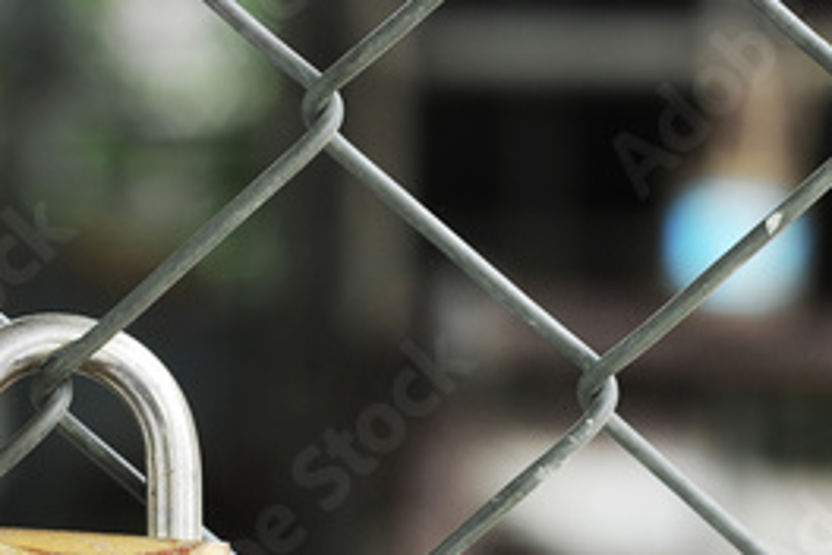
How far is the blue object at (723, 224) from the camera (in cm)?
177.1
